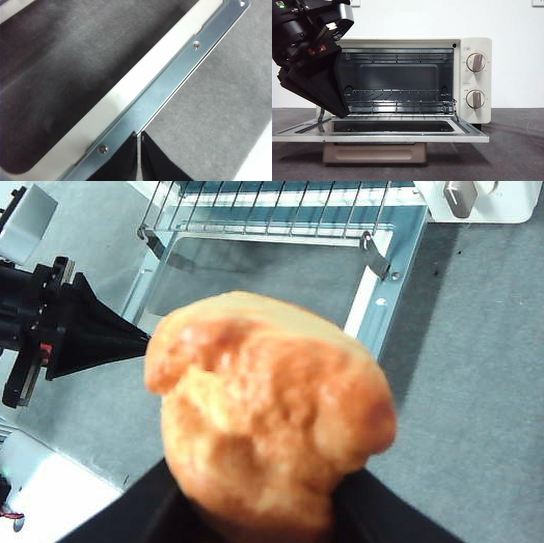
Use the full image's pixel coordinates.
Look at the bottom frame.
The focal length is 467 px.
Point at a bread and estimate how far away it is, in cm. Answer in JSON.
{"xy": [267, 420], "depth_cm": 7.9}
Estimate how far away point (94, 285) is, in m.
0.614
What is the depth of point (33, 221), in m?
0.343
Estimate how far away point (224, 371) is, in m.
0.082
